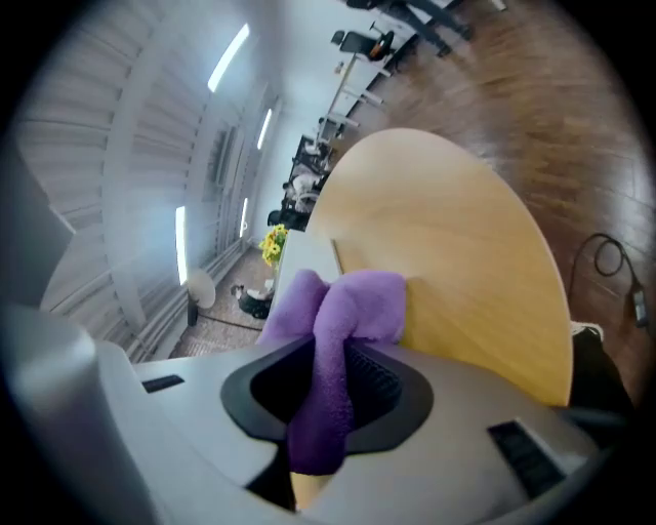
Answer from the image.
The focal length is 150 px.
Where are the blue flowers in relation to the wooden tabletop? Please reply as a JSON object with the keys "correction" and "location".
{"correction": "The flowers are yellow, not blue.", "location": "To the left of the wooden tabletop in the image"}
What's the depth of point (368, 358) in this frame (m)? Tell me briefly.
The depth of point (368, 358) is 0.07m.
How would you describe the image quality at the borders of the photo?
The photo has a circular fisheye view, with black areas in its corners.
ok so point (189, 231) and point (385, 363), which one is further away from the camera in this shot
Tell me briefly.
Ranking point (189, 231) and point (385, 363) by depth, the farther comes out as point (189, 231).
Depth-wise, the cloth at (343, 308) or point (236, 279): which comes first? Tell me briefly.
Of the cloth at (343, 308) and point (236, 279), the camera is closer to the cloth at (343, 308).
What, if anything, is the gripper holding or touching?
The gripper is holding a soft purple cloth.
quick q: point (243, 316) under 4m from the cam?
yes
